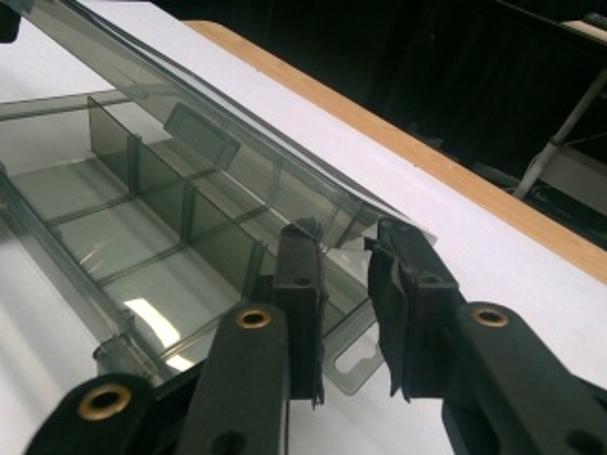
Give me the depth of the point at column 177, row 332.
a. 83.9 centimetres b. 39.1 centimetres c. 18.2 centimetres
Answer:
c. 18.2 centimetres
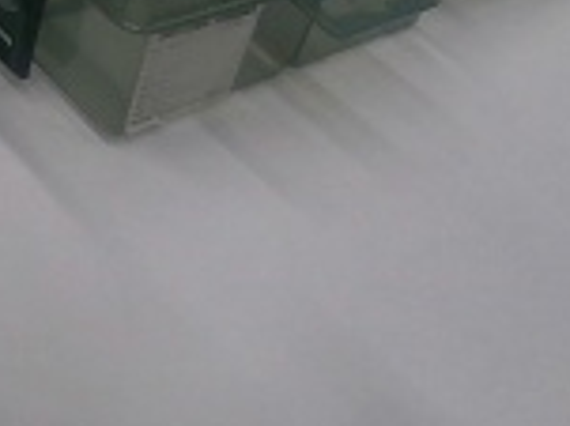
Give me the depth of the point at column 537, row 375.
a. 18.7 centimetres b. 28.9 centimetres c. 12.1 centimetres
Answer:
a. 18.7 centimetres
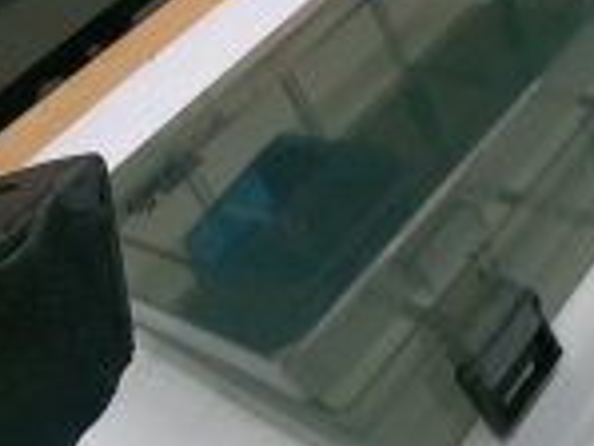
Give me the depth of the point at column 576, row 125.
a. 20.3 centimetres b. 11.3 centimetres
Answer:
a. 20.3 centimetres
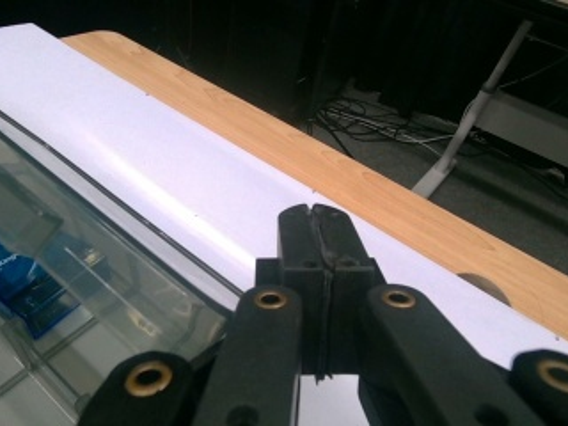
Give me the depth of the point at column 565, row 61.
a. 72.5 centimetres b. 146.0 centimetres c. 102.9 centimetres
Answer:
b. 146.0 centimetres
